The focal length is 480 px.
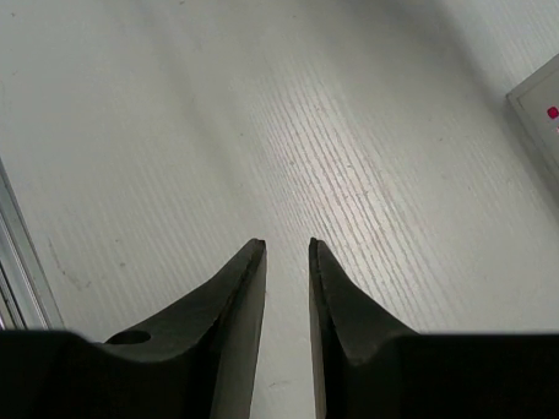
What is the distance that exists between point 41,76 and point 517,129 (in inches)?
11.81

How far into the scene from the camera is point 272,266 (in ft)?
0.920

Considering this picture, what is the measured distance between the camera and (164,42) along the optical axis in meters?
0.301

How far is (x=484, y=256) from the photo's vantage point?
0.286 metres

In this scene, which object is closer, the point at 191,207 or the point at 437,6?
the point at 191,207

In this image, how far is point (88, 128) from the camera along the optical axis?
29.0 centimetres

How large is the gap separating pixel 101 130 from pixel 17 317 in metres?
0.114

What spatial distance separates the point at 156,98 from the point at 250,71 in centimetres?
6.0

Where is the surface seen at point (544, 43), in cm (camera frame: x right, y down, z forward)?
(18.1, -11.3, 31.3)

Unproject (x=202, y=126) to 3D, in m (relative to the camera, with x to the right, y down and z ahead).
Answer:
(-0.046, -0.050, 0.293)

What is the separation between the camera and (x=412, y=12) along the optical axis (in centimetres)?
31.2

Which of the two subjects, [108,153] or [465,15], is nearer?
[108,153]

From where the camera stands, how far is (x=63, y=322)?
27.1 cm

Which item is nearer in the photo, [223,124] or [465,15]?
[223,124]

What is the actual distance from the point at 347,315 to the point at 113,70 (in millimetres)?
259

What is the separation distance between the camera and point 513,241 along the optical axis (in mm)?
288

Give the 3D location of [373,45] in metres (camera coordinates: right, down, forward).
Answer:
(0.061, -0.107, 0.307)

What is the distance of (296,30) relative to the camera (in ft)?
1.005

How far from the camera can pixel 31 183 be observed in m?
0.283

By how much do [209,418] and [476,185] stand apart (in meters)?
0.270

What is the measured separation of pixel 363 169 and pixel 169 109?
4.86 inches
